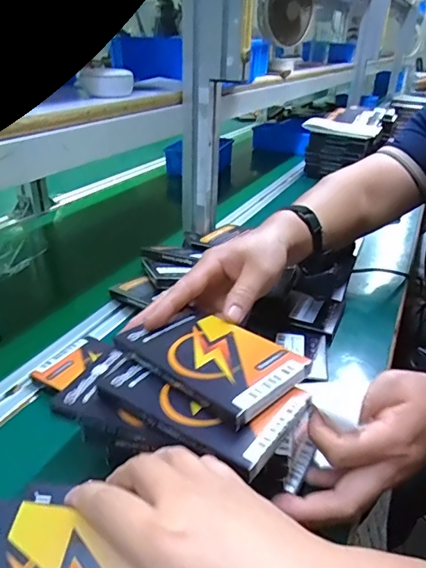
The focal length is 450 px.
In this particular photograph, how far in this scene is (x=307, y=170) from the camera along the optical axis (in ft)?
3.706

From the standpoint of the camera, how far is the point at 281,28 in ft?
3.309

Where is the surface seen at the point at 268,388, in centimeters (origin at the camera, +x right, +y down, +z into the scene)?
(3.6, 6.8, 29.3)

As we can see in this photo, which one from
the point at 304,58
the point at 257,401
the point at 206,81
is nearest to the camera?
the point at 257,401

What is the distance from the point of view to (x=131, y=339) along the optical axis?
1.167 ft

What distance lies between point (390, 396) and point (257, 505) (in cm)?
14.7

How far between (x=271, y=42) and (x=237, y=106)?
94.7 centimetres

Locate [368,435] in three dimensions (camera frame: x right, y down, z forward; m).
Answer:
(0.103, 0.101, 0.296)

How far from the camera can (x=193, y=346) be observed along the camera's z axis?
0.339 metres

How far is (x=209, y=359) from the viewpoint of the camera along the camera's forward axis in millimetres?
322

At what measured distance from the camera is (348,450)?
293mm

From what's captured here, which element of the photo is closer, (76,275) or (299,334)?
(299,334)

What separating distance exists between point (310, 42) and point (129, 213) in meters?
0.944

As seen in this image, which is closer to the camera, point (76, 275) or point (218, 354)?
point (218, 354)

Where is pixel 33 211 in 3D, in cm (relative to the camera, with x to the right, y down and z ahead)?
(-33.6, -13.5, 86.1)

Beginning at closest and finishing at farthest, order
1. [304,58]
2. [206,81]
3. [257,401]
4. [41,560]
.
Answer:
1. [41,560]
2. [257,401]
3. [206,81]
4. [304,58]

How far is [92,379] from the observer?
355 mm

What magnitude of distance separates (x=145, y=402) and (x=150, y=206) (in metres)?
0.759

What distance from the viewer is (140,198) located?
997 millimetres

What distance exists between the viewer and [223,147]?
3.975 feet

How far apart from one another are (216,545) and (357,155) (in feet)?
3.410

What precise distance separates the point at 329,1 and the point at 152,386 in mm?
1502
